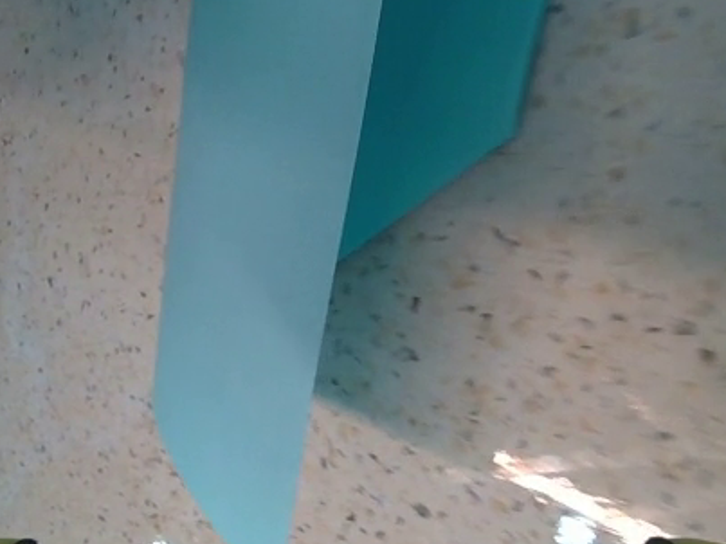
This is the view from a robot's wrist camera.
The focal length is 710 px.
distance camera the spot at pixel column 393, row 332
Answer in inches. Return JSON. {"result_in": 6.4}
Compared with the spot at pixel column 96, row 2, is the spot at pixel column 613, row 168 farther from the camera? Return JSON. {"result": false}
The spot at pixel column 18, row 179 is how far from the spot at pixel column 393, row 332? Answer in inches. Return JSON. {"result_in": 7.4}
